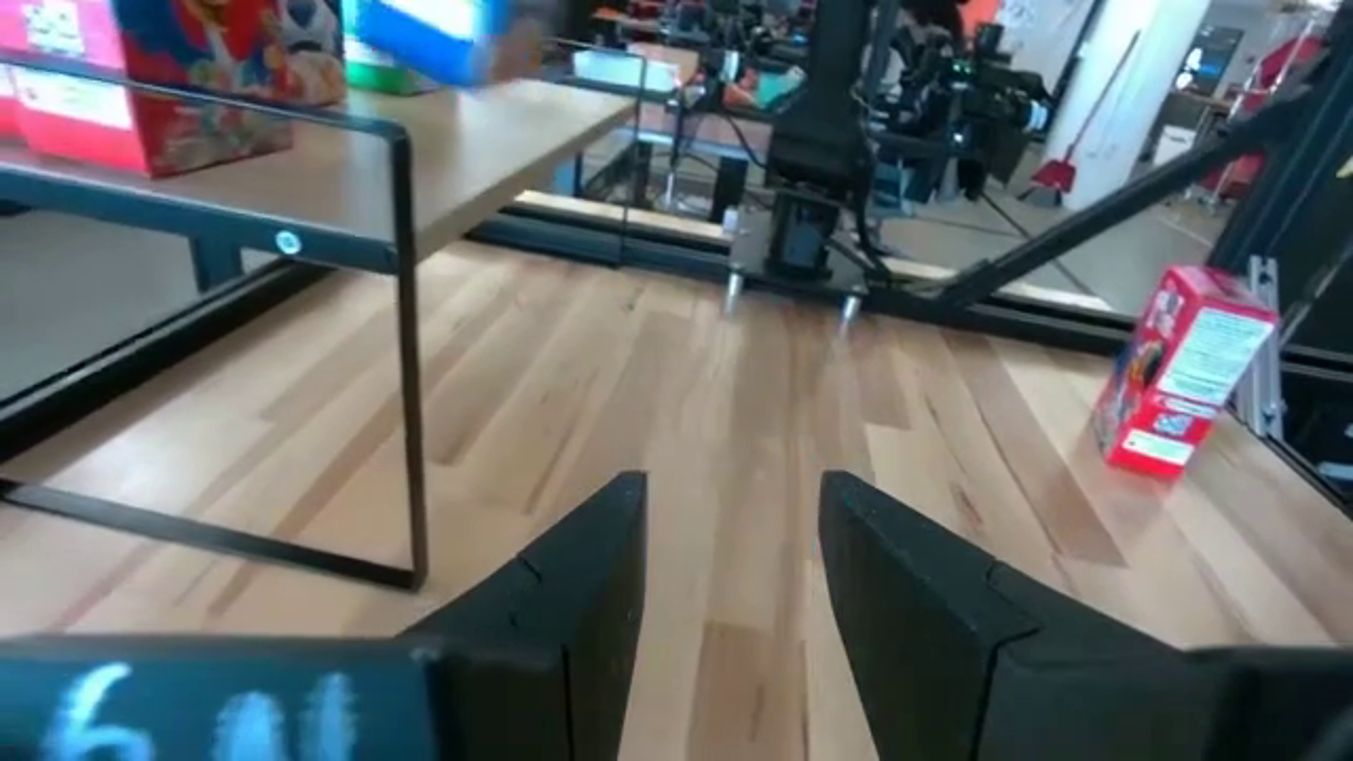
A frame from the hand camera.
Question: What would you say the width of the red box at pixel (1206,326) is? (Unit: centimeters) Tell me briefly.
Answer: Maybe 6.8 cm.

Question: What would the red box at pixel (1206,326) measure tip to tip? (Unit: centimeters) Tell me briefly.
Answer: Looks like 13.3 cm.

